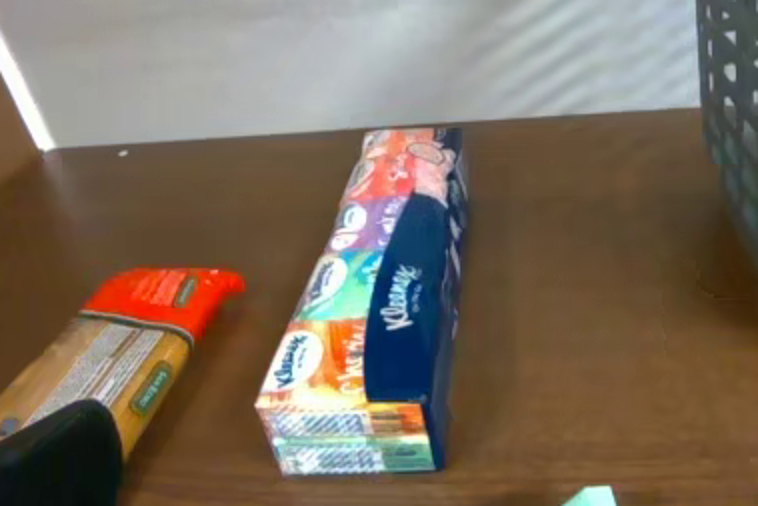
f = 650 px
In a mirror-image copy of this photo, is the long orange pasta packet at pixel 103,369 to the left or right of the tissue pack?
right
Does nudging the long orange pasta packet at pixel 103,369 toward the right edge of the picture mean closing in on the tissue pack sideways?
yes
